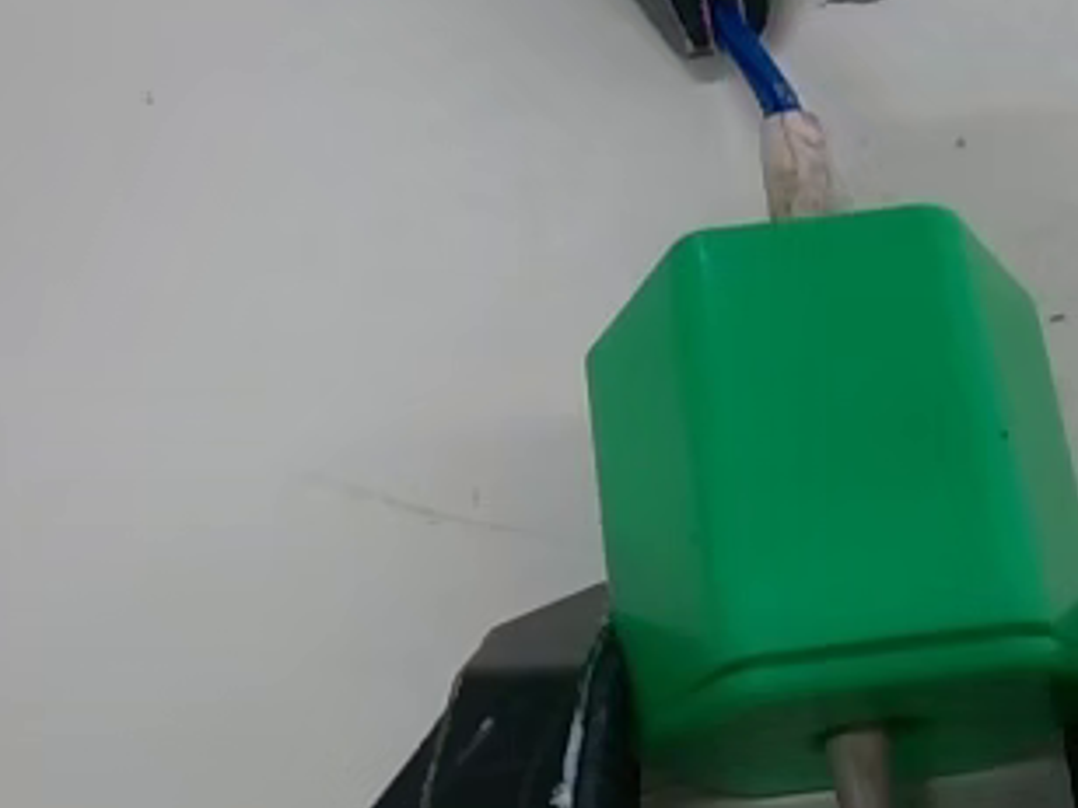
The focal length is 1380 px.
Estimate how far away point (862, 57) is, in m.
0.119
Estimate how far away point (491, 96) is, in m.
0.121
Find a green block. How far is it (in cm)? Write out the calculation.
Pixel: (827, 421)
Edge pixels: (602, 529), (1072, 472)
Size in pixels = √((1072 − 602)² + (529 − 472)²) = 473 px
Actual size ≈ 3.0 cm
Distance from the camera = focal length × actual size / size in pixels = 1380 × 3.0 / 473 = 8.8 cm
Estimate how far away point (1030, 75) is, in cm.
11.7
